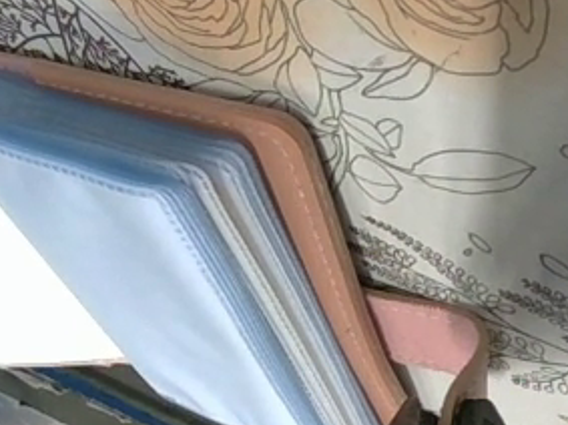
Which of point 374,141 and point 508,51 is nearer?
point 508,51

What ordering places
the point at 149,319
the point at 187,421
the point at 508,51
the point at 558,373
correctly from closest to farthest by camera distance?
the point at 508,51 → the point at 558,373 → the point at 149,319 → the point at 187,421

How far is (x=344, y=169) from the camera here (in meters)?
0.14

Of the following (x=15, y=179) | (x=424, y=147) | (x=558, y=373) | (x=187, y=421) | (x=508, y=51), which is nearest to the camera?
(x=508, y=51)

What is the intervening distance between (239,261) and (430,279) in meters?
0.03

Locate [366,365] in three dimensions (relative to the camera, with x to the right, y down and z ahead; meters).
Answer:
(0.016, 0.030, 0.170)

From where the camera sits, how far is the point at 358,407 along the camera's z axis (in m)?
0.18

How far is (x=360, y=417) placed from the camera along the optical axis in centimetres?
18.4

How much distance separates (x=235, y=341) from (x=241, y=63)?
61mm

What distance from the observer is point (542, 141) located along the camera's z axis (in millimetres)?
109

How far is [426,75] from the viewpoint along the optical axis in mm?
113

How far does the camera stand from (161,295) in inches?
6.89

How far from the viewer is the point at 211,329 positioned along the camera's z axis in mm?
174

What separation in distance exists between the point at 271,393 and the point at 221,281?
37mm

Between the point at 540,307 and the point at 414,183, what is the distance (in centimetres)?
2.9

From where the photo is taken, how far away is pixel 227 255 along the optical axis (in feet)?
0.50

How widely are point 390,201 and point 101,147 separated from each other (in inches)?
1.89

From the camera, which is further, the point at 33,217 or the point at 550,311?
the point at 33,217

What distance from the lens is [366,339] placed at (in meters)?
0.16

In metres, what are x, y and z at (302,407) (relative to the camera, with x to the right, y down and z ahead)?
(0.004, 0.042, 0.185)

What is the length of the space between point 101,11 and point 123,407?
206mm

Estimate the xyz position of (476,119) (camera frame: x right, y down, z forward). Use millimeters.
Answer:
(25, -12, 113)

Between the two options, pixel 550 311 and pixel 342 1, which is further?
pixel 550 311
